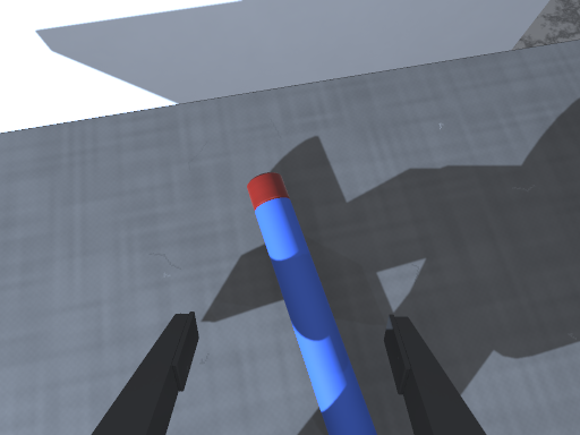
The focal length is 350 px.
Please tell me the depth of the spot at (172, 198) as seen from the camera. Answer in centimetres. 15.5 cm
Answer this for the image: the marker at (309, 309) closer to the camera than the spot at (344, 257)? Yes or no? yes
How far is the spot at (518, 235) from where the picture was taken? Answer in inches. 5.9 in
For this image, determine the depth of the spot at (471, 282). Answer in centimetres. 14.3 cm
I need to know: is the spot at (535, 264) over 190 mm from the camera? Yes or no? no
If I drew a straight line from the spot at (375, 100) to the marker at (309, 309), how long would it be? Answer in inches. 4.2 in
